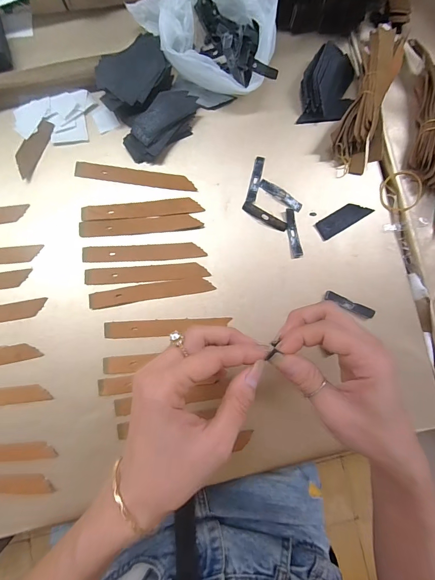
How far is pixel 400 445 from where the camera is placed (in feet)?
0.693

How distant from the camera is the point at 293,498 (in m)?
0.418

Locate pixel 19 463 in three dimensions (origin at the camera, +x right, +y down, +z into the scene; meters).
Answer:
(-0.190, 0.166, 0.301)

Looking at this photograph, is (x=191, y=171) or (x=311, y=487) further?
(x=311, y=487)

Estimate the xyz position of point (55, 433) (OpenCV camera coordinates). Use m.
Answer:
(-0.158, 0.140, 0.305)

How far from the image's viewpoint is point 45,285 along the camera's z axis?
0.318 metres

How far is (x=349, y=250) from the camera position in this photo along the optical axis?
13.57 inches

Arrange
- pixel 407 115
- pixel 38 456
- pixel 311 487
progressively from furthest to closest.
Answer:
pixel 311 487 > pixel 407 115 > pixel 38 456

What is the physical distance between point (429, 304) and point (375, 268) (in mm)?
72

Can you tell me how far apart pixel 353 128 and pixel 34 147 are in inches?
13.28

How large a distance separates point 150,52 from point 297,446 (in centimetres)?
43.6

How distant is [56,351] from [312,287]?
0.272 m

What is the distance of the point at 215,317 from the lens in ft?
1.080

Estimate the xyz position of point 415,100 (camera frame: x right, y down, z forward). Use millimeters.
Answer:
(226, -217, 359)

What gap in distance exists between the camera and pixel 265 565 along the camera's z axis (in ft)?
1.185

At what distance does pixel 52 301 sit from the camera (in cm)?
31.8

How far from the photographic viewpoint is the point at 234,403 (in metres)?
0.195

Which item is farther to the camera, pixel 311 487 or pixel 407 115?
pixel 311 487

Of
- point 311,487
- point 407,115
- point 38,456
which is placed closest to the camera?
point 38,456

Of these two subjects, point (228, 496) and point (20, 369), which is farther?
point (228, 496)

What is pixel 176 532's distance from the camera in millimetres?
360

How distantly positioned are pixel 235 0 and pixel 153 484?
43.5 centimetres

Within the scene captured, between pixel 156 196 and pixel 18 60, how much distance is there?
0.697 ft
